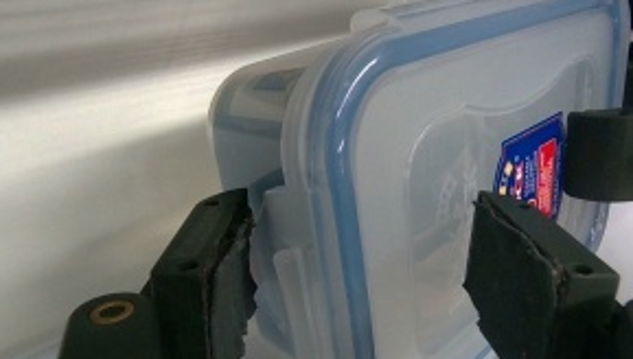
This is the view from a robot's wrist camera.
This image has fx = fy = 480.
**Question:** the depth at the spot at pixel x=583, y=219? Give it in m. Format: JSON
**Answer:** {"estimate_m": 0.149}

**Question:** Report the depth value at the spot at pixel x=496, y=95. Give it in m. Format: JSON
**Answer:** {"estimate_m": 0.101}

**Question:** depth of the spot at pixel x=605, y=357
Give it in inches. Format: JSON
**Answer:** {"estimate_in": 2.6}

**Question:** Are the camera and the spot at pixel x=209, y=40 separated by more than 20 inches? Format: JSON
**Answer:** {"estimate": false}

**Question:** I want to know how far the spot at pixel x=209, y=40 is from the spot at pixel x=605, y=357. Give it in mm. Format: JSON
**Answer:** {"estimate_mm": 189}

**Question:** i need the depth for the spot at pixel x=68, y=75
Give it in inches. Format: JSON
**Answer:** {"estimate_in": 6.8}

